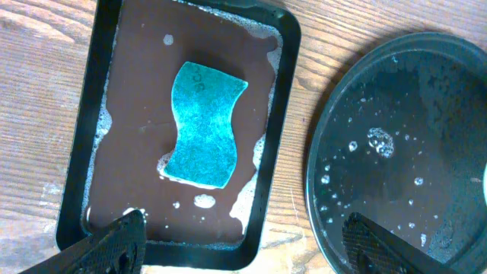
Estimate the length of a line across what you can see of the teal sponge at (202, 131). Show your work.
True size ≈ 11.8 cm
Endpoints: (195, 184), (212, 68)
Size in the image = √((212 - 195)² + (184 - 68)²) = 117 px
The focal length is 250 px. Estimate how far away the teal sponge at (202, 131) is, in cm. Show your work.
Depth = focal length · true size / size in the image = 250 · 11.8 / 117 = 25.2 cm
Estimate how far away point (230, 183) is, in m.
0.28
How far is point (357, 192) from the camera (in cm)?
31.9
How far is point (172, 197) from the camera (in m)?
0.27
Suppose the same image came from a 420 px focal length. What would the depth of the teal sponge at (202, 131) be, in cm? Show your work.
Depth = focal length · true size / size in the image = 420 · 11.8 / 117 = 42.4 cm
